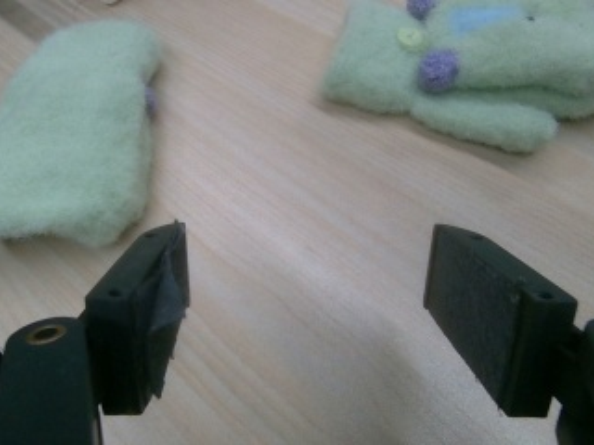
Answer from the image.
Q1. Work out which of the spot at x=284, y=145 and the spot at x=507, y=267 is closer to the camera.
A1. The spot at x=507, y=267

Q2. Looking at this photo, would you say the spot at x=153, y=102 is nearer to the camera than the spot at x=413, y=356?
A2. No

Q3. Can you tell how far the spot at x=188, y=390 is from the camera?
A3. 12.2 cm

Q4. the depth at the spot at x=368, y=25?
A4. 17.6 cm

Q5. How far into the scene is the spot at x=479, y=78, counting from the camera?
A5. 15.8 cm

